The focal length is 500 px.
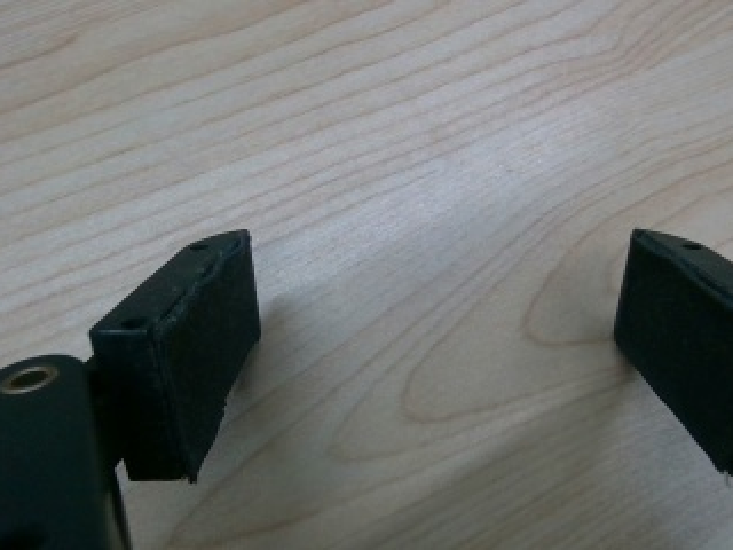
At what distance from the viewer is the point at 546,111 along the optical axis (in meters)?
0.124

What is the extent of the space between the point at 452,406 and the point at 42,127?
4.69 inches

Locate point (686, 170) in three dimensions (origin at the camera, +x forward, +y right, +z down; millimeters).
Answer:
(115, 78, -26)

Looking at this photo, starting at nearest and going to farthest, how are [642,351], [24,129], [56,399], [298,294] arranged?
[56,399] → [642,351] → [298,294] → [24,129]

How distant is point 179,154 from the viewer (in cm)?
12.3

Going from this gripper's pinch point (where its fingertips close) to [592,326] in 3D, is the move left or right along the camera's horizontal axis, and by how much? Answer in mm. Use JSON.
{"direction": "right", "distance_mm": 34}

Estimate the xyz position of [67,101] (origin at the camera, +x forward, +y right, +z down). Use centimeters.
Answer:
(13.1, -7.5, -4.4)

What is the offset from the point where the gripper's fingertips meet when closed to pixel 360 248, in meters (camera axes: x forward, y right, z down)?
(0.004, -0.014, -0.001)

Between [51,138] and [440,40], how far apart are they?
102 millimetres

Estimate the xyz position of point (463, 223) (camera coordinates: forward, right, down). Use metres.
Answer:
(0.112, 0.022, -0.012)

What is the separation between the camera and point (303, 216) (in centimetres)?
11.5

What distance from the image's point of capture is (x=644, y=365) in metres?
0.084

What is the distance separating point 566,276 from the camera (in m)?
0.106

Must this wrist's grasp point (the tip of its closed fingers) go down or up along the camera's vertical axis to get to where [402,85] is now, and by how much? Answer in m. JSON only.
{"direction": "up", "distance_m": 0.045}

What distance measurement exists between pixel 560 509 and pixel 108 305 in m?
0.098

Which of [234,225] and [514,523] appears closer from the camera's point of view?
[514,523]

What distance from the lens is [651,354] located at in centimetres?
8.2

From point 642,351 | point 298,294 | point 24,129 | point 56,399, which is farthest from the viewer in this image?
point 24,129

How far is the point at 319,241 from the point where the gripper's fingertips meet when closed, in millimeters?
24

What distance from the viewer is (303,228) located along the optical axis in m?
0.114

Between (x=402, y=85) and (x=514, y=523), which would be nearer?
(x=514, y=523)

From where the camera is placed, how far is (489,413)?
96 mm

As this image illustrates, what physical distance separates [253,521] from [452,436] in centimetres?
3.9

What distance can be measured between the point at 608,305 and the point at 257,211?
0.080 m

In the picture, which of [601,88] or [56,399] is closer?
[56,399]

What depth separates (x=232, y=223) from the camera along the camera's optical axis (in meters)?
0.115

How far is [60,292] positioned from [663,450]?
12.7cm
